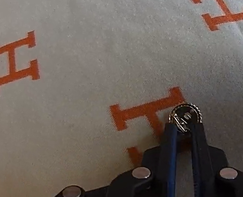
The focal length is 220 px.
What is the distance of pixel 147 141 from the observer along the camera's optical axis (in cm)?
13.0

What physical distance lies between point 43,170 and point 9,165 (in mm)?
28

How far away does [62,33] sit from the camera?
6.34 inches

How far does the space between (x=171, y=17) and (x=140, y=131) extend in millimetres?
86

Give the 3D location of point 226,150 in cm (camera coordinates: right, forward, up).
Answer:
(6.1, 12.1, -3.3)

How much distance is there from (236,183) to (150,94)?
0.266 feet

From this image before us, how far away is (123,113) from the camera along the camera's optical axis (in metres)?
0.137

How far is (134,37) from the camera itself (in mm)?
152

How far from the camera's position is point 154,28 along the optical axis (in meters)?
0.152

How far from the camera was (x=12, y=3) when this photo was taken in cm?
18.2

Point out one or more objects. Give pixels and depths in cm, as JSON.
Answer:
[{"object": "blanket", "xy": [108, 46], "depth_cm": 15.2}, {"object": "round gold brooch", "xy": [185, 115], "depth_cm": 12.9}]

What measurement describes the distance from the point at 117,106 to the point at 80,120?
2.5 centimetres

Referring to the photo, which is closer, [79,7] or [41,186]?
[41,186]

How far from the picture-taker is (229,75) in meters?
0.134

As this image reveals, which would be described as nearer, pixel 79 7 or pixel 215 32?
pixel 215 32

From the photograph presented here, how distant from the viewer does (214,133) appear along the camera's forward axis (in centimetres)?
12.5

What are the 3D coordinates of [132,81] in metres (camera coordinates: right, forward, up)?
(0.007, 0.142, 0.011)
